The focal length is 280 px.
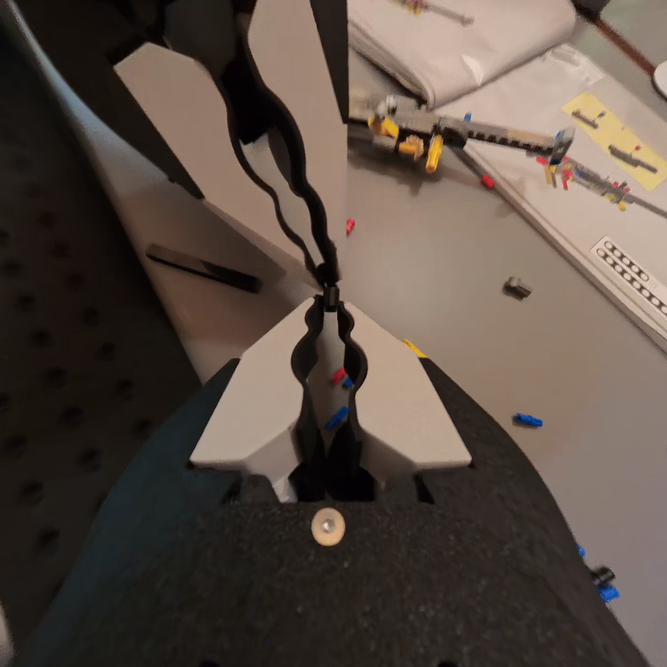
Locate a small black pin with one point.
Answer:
(331, 298)

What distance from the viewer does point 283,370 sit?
90mm

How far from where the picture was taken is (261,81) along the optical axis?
94 mm

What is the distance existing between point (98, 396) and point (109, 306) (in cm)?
4.6

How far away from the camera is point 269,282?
0.18 m

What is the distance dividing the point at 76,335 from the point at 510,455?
187 millimetres

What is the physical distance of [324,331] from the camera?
0.572ft

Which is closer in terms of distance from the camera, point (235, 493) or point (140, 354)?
point (235, 493)

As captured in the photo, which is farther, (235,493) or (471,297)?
(471,297)

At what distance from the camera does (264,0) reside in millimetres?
85

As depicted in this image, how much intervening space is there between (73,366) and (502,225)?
281mm

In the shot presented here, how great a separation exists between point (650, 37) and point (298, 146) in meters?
0.47

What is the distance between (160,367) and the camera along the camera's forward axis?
0.14 metres

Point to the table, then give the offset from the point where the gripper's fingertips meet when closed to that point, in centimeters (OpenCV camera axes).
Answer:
[451,288], offset (8.2, -1.5, 3.9)

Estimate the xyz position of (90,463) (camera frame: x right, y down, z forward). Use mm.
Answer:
(-108, 58, 125)

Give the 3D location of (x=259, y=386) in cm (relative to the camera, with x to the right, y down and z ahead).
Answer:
(-2.2, 1.6, 8.4)

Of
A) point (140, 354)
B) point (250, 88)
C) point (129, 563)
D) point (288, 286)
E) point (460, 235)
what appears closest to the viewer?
point (129, 563)

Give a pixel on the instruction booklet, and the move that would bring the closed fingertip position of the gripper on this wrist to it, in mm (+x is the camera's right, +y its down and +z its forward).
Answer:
(577, 202), offset (193, -88, 68)

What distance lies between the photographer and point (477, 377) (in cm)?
17.6

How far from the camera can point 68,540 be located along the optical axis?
11.6 centimetres
